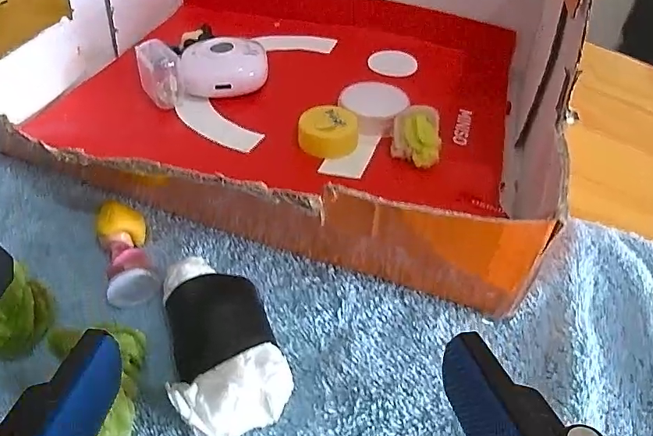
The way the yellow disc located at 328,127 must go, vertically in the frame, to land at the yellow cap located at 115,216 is down.
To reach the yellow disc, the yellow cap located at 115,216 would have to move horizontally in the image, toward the right.
